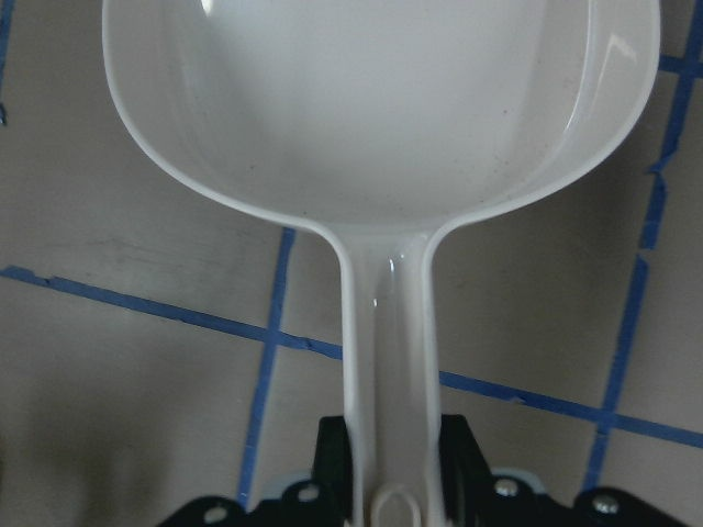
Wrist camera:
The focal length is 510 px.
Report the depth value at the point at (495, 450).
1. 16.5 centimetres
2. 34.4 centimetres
2
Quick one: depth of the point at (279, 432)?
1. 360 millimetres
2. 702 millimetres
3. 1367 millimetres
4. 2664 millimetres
1
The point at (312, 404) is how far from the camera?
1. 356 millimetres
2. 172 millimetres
1
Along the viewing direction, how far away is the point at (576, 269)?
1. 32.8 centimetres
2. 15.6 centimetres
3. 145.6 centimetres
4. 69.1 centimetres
1
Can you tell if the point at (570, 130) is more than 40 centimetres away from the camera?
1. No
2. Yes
1
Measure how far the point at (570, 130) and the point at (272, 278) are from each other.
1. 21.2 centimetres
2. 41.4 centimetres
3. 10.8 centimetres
1
